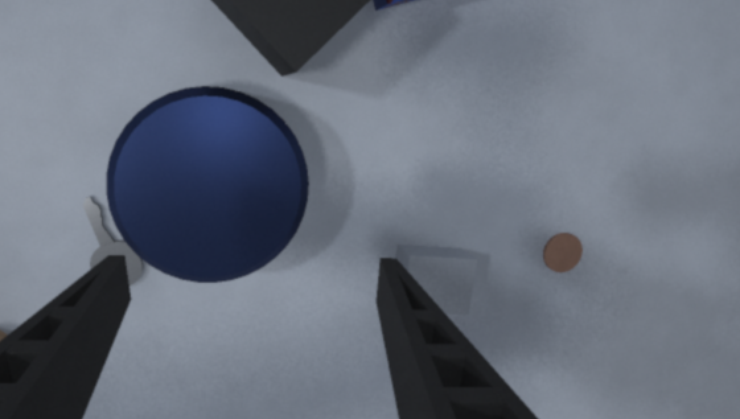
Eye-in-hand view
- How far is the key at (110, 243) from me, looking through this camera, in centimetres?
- 22.8 cm.
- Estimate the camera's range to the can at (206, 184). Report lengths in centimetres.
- 20.4 cm.
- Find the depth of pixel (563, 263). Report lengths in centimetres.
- 29.9 cm.
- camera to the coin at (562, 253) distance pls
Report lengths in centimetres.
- 29.7 cm.
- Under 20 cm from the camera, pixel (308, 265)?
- No.
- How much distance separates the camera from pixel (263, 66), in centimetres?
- 23.3 cm.
